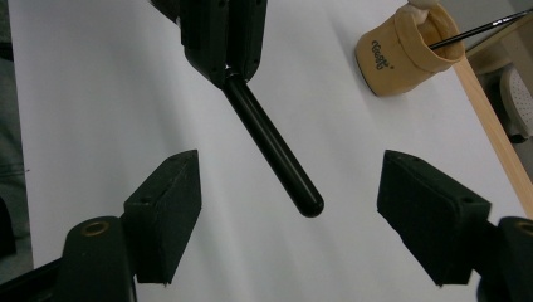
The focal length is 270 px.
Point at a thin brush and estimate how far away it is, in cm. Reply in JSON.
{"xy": [509, 19], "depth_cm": 25.9}
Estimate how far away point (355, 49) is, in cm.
32.9
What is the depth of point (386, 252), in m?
0.251
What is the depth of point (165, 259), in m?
0.072
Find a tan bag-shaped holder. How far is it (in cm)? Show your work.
Position in the image: (399, 62)
Edges: (390, 17), (425, 78)
Size in pixels = sqrt((425 - 390)^2 + (78 - 17)^2) = 70 px
Physical size ≈ 7.2 cm
Distance = focal length * physical size / size in pixels = 270 * 7.2 / 70 = 27.8 cm
